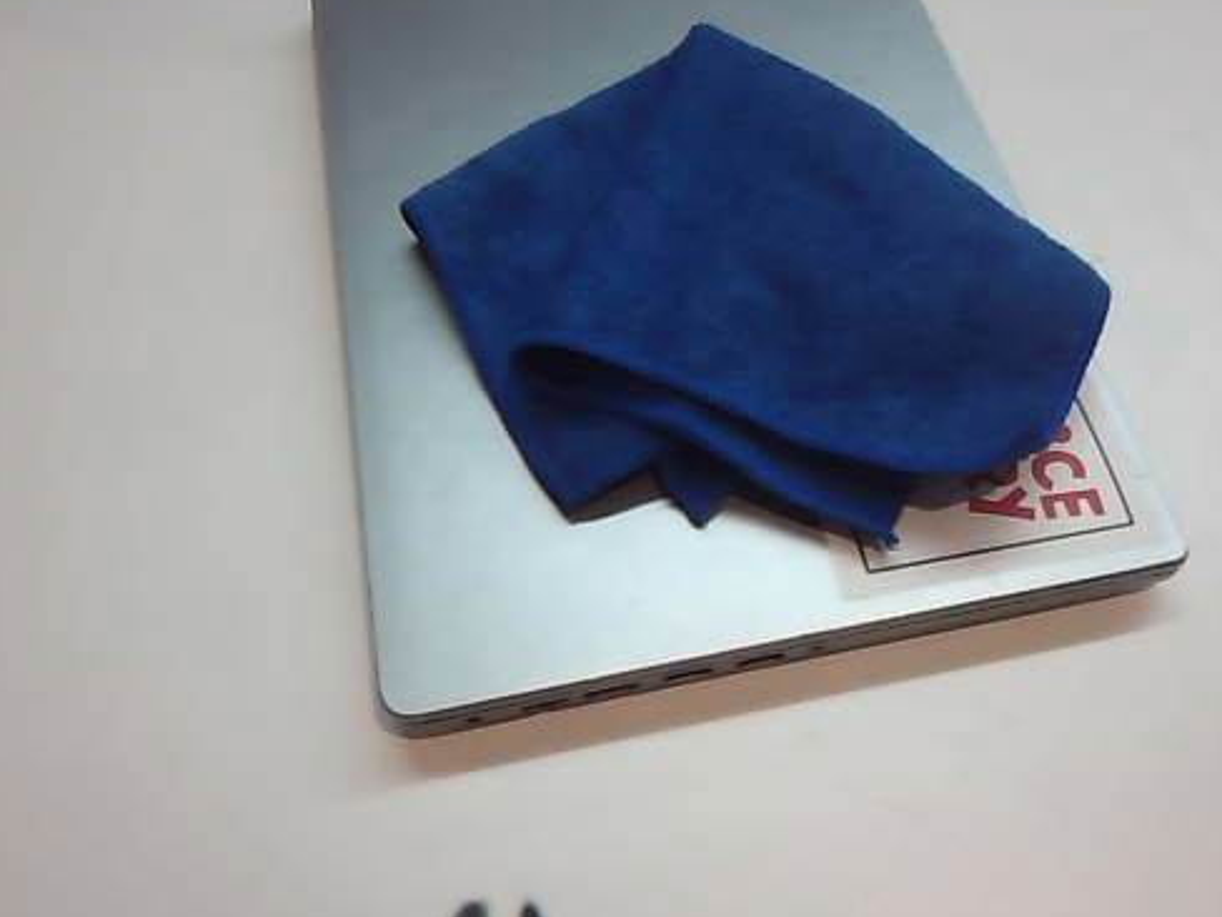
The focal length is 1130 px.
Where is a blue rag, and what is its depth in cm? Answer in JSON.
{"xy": [765, 266], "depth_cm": 33.4}
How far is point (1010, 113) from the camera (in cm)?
42.4
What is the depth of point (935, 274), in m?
0.327
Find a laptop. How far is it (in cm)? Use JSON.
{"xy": [467, 519], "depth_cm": 33.5}
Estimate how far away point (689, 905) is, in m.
0.297
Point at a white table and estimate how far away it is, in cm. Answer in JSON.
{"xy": [41, 645], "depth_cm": 34.9}
